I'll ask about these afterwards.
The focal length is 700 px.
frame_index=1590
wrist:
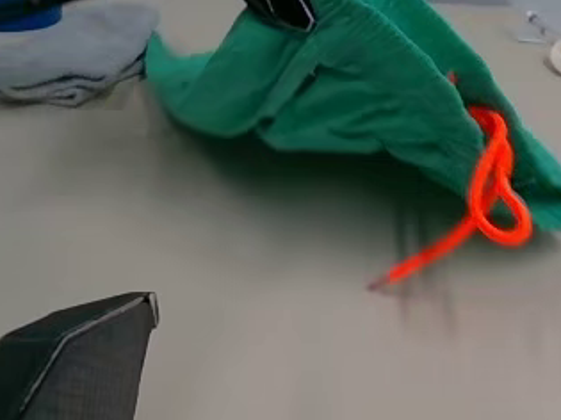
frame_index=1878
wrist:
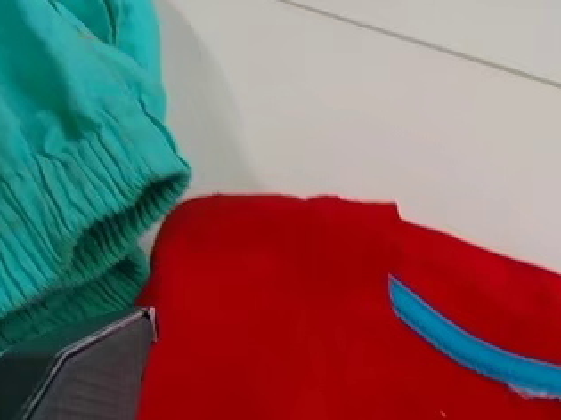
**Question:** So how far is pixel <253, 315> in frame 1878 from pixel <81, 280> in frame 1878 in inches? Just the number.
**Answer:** 1.7

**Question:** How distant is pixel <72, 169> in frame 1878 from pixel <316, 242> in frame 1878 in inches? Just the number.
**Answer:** 2.8

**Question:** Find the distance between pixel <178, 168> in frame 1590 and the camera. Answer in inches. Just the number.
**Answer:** 16.5

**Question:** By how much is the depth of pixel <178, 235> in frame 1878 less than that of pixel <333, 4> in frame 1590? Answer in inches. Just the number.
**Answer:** 3.6

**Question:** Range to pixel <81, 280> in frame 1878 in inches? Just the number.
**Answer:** 6.9

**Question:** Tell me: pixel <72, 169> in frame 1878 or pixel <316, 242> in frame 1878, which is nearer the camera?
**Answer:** pixel <72, 169> in frame 1878

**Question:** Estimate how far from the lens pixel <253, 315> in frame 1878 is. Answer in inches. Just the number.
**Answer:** 7.4

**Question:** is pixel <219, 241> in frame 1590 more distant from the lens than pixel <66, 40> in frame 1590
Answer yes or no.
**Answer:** no

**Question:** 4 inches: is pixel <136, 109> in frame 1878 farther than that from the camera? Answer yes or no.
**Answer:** yes

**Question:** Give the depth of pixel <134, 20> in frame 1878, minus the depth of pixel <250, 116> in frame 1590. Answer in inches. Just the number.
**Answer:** -4.5

